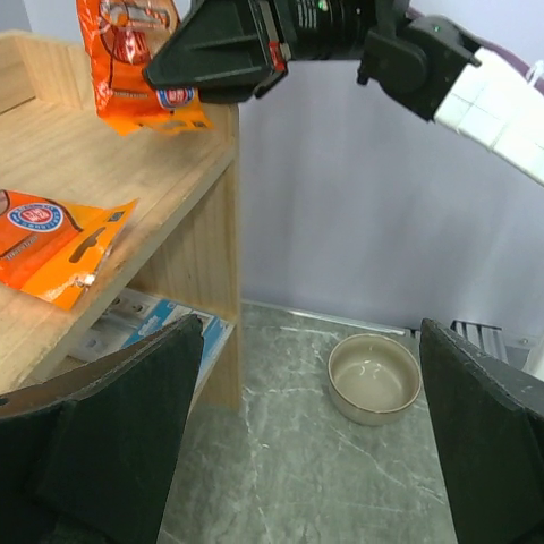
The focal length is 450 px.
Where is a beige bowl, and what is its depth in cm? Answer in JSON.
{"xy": [373, 373], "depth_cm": 73.2}
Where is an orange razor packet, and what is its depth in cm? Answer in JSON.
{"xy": [43, 246], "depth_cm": 22.5}
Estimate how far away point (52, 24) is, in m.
0.59
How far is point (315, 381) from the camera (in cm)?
71.8
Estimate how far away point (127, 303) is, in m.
0.49
